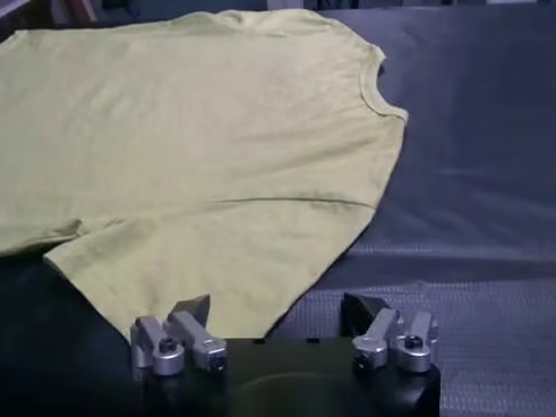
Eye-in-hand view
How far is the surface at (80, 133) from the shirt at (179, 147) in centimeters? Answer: 12.3
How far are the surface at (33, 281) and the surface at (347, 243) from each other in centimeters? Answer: 22.9
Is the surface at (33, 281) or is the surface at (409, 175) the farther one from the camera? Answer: surface at (409, 175)
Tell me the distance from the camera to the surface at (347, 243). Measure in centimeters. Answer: 26.6
